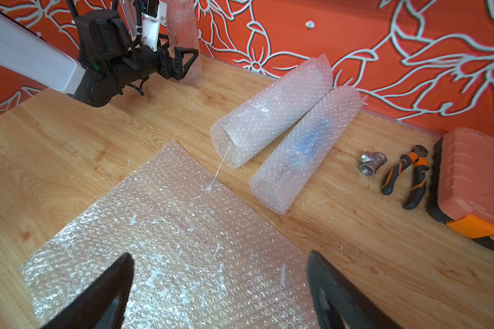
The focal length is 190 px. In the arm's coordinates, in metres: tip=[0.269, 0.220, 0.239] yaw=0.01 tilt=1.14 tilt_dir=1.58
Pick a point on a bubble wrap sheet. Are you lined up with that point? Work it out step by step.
Bubble wrap sheet: at (220, 270)
Going straight down, the gripper lands at: (223, 299)
Error right in the image: about -0.005 m
Error up in the image: about 0.032 m
Image right, in the arm's axes = (cos(yaw), sin(yaw)) = (cos(0.01), sin(0.01)) = (1.000, 0.010)
Image up, in the arm's axes = (-sin(yaw), cos(yaw)) = (-0.010, 1.000)
Move = error right * image right + error up * image up = -0.005 * (1.000, 0.010) + 0.032 * (-0.010, 1.000) = (-0.005, 0.032) m
Goal = tip + move = (0.269, 0.220) + (-0.005, 0.032) = (0.264, 0.252) m
Length of the move = sqrt((-0.005)^2 + 0.032^2) = 0.032 m
Lined up (within 0.02 m)? 0.032 >= 0.02, so no
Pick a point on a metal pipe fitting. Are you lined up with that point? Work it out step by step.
Metal pipe fitting: at (371, 160)
Going straight down, the gripper lands at: (223, 299)
Error right in the image: about 0.288 m
Error up in the image: about 0.205 m
Image right, in the arm's axes = (cos(yaw), sin(yaw)) = (cos(0.01), sin(0.01)) = (1.000, 0.010)
Image up, in the arm's axes = (-sin(yaw), cos(yaw)) = (-0.010, 1.000)
Move = error right * image right + error up * image up = 0.288 * (1.000, 0.010) + 0.205 * (-0.010, 1.000) = (0.286, 0.208) m
Goal = tip + move = (0.269, 0.220) + (0.286, 0.208) = (0.555, 0.428) m
Length of the move = sqrt(0.286^2 + 0.208^2) = 0.354 m
Lined up (within 0.02 m)? 0.354 >= 0.02, so no
